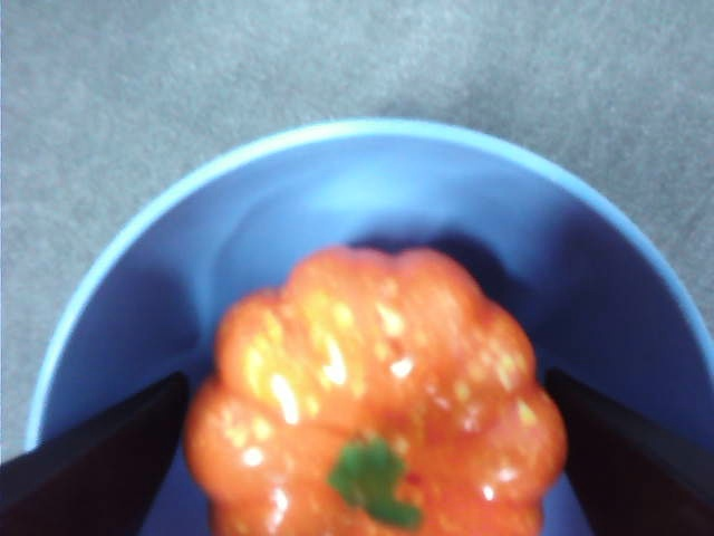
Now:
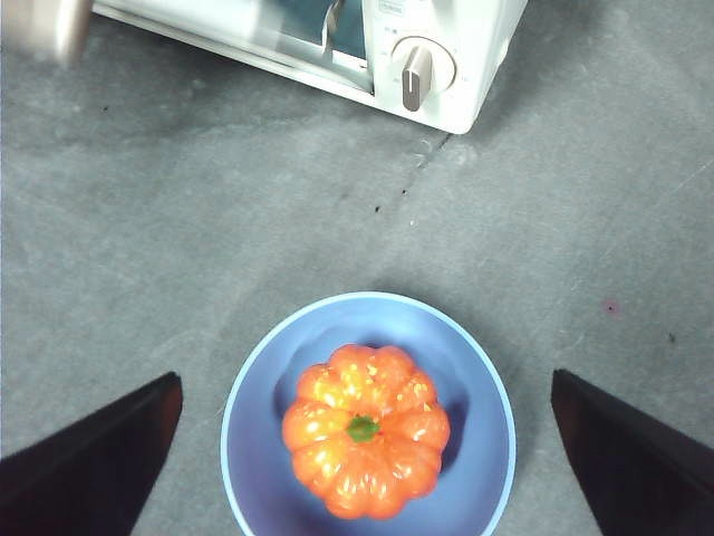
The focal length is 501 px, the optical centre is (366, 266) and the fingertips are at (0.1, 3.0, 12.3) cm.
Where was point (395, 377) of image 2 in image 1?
[449, 341]
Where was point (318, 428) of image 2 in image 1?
[261, 467]
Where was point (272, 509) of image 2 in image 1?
out of view
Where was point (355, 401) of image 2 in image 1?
[350, 402]
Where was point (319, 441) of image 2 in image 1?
[265, 500]
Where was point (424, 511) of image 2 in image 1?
out of view
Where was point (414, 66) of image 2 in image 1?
out of view
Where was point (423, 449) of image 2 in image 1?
[513, 517]
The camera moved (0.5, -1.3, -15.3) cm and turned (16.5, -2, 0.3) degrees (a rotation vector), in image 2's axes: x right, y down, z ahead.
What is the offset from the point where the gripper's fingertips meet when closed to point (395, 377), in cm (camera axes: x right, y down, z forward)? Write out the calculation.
Same point in image 1: (449, 341)
Lens distortion: small
With the camera's turn undone = (449, 341) rotated by (-16.5, 2, -0.3) degrees = (477, 500)
Shift in y = 500 - 377 = 123 px
Pixels from centre = 500 - 266 = 234 px
Depth = (focal length × move down - pixels from centre × move ahead) / shift = (501 × (-1.3) - 234 × (-15.3)) / 123 = (-651.3 - (-3580.2)) / 123 = 2928.9 / 123 = 23.8 cm
Right of the camera = (x - centre x) × depth / focal length = (395 - 366) × 23.8 / 501 = 1.4 cm
Down from the camera = (y - centre y) × depth / focal length = (377 - 266) × 23.8 / 501 = 5.3 cm
Offset = (right, down, depth) - fingertips = (1.4, 5.3, 23.8) - (0.1, 3.0, 12.3) = (1.3, 2.3, 11.5) cm
Would closing now pinch that exact spot? no
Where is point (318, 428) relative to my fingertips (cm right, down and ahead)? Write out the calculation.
Same point in image 1: (261, 467)
Lens distortion: small
With the camera's turn undone = (261, 467) rotated by (-16.5, 2, -0.3) degrees = (263, 661)
Shift in y = 661 - 428 = 233 px
Pixels from centre = 661 - 266 = 395 px
Depth = (focal length × move down - pixels from centre × move ahead) / shift = (501 × (-1.3) - 395 × (-15.3)) / 233 = (-651.3 - (-6043.5)) / 233 = 5392.2 / 233 = 23.1 cm
Right of the camera = (x - centre x) × depth / focal length = (318 - 366) × 23.1 / 501 = -2.2 cm
Down from the camera = (y - centre y) × depth / focal length = (428 - 266) × 23.1 / 501 = 7.5 cm
Offset = (right, down, depth) - fingertips = (-2.2, 7.5, 23.1) - (0.1, 3.0, 12.3) = (-2.3, 4.5, 10.8) cm
Would closing now pinch that exact spot? no
